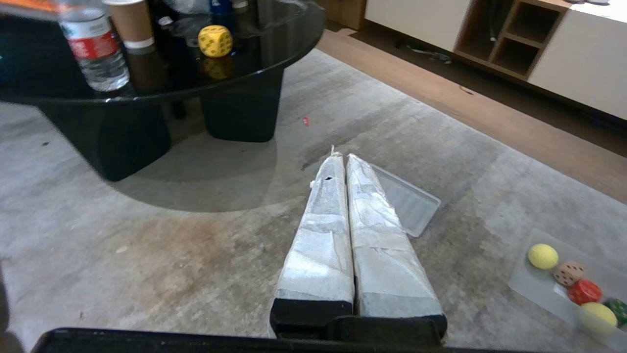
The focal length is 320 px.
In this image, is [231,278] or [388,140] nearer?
[231,278]

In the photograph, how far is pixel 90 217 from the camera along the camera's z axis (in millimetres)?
886

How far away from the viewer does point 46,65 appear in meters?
0.615

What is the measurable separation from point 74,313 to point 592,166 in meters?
1.699

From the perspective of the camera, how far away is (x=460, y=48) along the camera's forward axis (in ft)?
5.113

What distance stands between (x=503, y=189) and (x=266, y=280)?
2.744 feet

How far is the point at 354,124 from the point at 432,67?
2.426ft

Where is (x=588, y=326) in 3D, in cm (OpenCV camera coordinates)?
(63.2, 33.0, 72.5)

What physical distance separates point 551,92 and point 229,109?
4.539 ft

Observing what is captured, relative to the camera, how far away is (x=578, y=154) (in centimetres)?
123.7

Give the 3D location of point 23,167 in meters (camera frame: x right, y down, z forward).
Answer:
(-0.914, -0.047, 0.998)

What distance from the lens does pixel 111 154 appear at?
916mm

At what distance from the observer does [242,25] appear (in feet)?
2.682

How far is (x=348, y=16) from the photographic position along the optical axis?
1971 millimetres

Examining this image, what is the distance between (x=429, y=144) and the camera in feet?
3.982

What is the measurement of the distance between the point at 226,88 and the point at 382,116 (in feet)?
2.812

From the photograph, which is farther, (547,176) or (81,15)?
(547,176)

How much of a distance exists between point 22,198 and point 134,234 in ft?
1.223

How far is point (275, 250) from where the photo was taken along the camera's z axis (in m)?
0.853

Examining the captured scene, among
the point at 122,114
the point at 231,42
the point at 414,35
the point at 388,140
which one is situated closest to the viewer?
the point at 231,42

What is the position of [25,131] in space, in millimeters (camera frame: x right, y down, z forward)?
(-1013, -180, 1113)

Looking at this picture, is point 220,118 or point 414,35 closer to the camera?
point 220,118

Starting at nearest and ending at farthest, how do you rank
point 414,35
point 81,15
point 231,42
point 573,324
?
point 81,15 → point 231,42 → point 573,324 → point 414,35
